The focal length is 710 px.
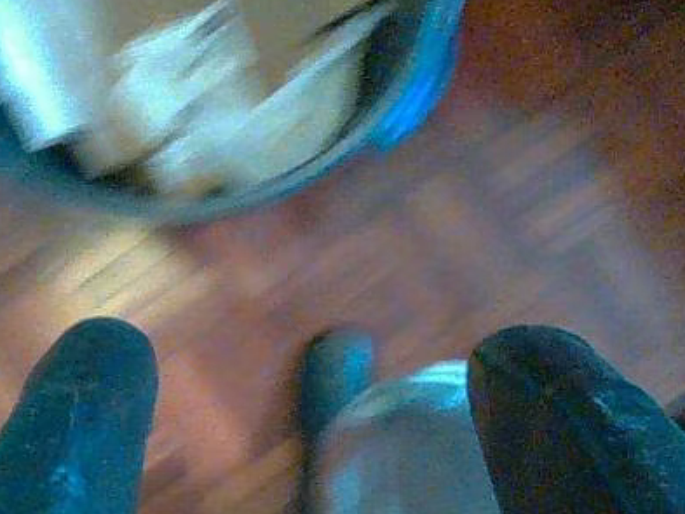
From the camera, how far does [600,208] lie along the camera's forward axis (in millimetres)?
675

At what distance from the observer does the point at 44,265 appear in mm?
632

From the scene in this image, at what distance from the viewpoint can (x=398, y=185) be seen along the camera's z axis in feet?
2.170

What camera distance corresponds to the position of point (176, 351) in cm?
63.8

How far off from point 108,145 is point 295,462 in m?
0.330

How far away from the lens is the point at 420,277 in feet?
2.159

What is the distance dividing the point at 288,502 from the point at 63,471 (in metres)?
0.612

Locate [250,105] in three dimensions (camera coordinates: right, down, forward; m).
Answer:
(-0.065, -0.104, 0.492)

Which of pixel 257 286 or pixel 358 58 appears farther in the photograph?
pixel 257 286

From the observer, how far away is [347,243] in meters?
0.655

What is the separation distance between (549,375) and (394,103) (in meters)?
0.323

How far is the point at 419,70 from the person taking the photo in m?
0.401

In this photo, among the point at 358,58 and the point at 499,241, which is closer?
the point at 358,58

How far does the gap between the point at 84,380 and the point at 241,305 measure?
22.70 inches

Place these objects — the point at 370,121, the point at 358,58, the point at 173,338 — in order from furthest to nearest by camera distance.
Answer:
1. the point at 173,338
2. the point at 358,58
3. the point at 370,121

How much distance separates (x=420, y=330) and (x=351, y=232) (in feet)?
0.363

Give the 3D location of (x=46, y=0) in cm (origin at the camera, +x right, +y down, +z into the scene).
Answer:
(-20.6, -17.8, 48.3)

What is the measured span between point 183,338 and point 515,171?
0.341 metres

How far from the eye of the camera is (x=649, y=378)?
2.183 feet

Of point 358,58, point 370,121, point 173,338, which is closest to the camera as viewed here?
point 370,121

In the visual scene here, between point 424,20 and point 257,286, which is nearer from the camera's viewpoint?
point 424,20

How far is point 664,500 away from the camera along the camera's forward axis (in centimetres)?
6.4

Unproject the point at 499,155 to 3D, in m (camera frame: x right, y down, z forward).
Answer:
(0.141, -0.090, 0.671)
